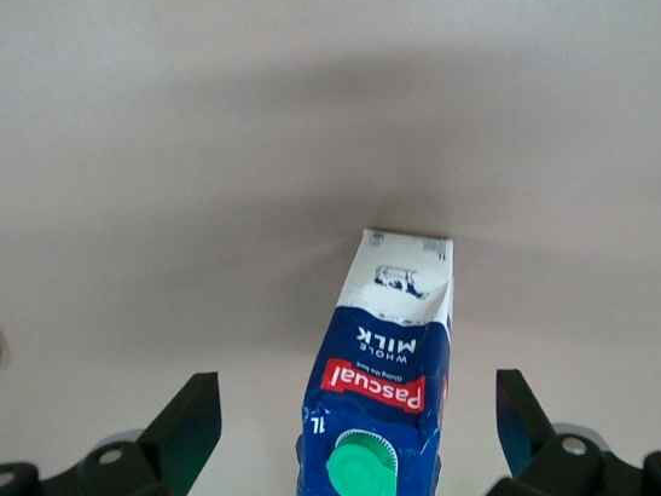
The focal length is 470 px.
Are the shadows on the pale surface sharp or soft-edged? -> The shadows are soft-edged and blurry.
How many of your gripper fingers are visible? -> Two of my gripper fingers are visible.
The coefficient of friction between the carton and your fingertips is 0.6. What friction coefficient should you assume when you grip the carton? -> I should assume a friction coefficient of 0.6.
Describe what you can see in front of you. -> A blue and white carton of Pascual whole milk with a green cap is on a plain, pale surface, and its label appears upside down. The black fingers of my gripper reach in from the lower left and lower right, on either side of the carton.
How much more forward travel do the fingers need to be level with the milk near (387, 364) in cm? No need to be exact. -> 9 cm
